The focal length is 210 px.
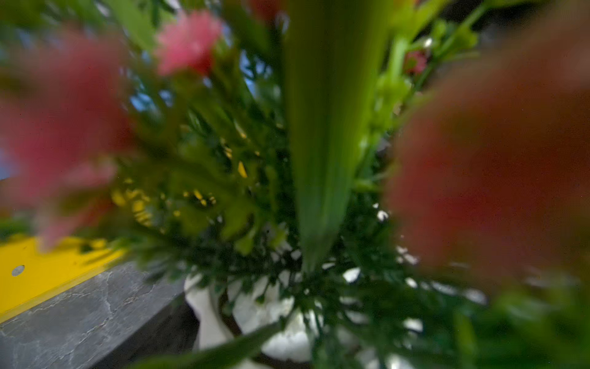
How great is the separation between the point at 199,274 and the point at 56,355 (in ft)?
0.772

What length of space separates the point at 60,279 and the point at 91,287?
1.20 inches

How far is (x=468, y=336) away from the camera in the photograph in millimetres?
48

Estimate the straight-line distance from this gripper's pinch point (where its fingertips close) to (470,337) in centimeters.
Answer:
6.4

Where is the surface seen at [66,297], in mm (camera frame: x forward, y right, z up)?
(204, -228, -107)

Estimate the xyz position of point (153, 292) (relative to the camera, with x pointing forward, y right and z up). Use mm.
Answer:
(210, -146, -105)

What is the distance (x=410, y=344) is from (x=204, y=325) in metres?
0.073

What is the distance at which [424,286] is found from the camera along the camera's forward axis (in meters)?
0.061

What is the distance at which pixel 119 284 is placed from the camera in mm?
212

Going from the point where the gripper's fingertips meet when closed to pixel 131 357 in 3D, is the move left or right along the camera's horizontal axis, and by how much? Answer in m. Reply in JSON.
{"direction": "left", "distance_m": 0.045}

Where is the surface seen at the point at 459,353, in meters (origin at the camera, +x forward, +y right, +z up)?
(0.051, 0.040, -0.040)

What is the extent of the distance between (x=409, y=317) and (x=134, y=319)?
0.246m

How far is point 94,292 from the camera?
20.8 cm

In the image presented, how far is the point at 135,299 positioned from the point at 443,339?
0.853 feet

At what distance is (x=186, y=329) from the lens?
83 millimetres

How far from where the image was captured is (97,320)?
19.5 centimetres

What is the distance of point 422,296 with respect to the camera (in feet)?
0.201

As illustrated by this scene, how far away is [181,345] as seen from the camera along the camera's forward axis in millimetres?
80

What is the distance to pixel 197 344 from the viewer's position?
9.7 centimetres

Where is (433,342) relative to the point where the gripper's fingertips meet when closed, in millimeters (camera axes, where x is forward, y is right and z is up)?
(-38, 38, 9)
